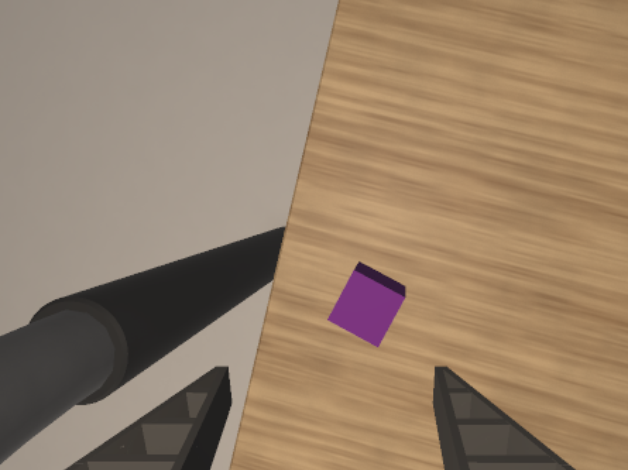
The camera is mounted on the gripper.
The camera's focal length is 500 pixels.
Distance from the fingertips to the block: 19.7 centimetres.
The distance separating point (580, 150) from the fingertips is 29.6 centimetres.
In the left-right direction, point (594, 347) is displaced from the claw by 18.8 centimetres right.
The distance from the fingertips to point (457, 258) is 24.6 centimetres.
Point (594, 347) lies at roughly 38.4 centimetres from the camera.
